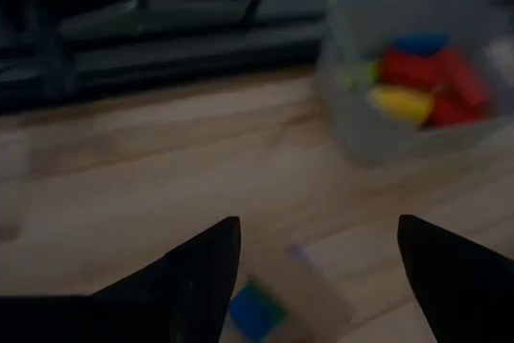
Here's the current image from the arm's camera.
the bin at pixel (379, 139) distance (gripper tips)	0.169m
